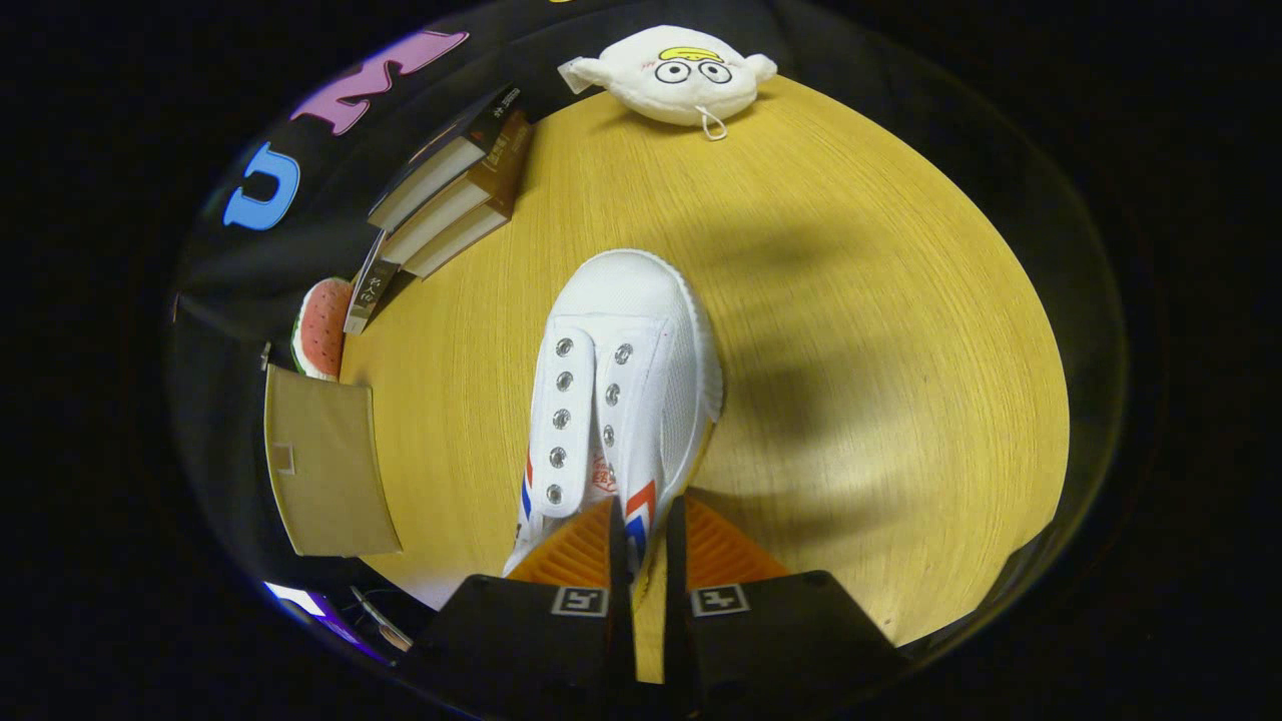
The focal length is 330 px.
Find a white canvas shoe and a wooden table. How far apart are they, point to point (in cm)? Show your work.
White canvas shoe: pixel (621, 370), depth: about 13.9 cm
Wooden table: pixel (881, 402), depth: about 13.3 cm
Offset in the image plane: about 12.8 cm
Depth offset = 13.9 - 13.3 = 0.6 cm
Straight-line distance = sqrt(offset in the image plane^2 + depth offset^2) = sqrt(12.8^2 + 0.6^2) = 12.8 cm
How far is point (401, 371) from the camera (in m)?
0.321
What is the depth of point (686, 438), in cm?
13.3
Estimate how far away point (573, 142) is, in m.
0.298
